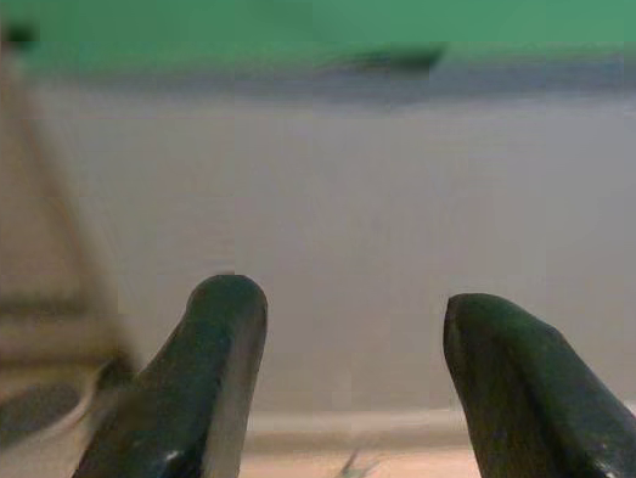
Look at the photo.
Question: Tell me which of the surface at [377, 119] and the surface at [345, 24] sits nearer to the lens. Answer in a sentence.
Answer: The surface at [345, 24] is closer.

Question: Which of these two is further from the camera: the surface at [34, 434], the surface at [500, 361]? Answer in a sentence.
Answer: The surface at [34, 434] lies farther out.

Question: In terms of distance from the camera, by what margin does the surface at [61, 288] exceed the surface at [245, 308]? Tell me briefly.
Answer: Close to 71.9 centimeters.

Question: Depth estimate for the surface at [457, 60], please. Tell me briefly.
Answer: Estimated at 43.3 centimeters.

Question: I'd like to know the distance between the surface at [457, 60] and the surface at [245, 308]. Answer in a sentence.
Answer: My estimate is 40.9 centimeters.

